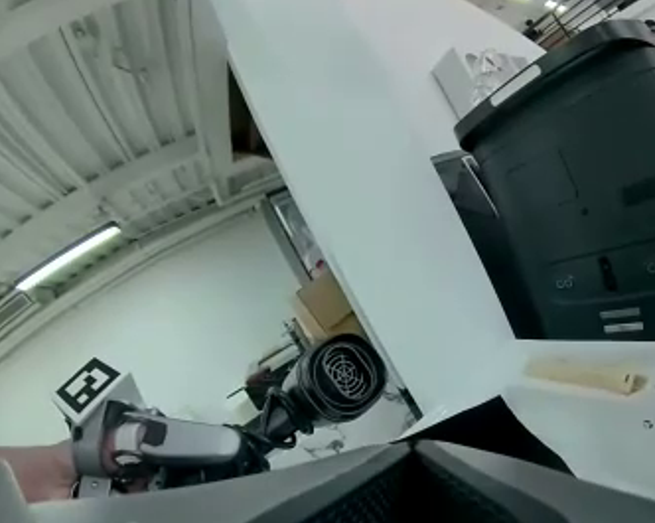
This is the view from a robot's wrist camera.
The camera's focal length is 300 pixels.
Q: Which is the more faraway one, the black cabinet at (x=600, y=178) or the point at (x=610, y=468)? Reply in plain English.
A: The black cabinet at (x=600, y=178) is deeper.
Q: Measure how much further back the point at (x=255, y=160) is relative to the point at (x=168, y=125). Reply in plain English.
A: Looks like 0.79 m.
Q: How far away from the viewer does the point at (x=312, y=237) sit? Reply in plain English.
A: 2.53 m.
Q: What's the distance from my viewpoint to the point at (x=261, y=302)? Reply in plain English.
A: Roughly 4.04 m.
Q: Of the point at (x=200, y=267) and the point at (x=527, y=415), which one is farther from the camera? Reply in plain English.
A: That would be the point at (x=200, y=267).
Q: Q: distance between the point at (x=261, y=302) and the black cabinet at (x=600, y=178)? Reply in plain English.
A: Just about 3.93 m.
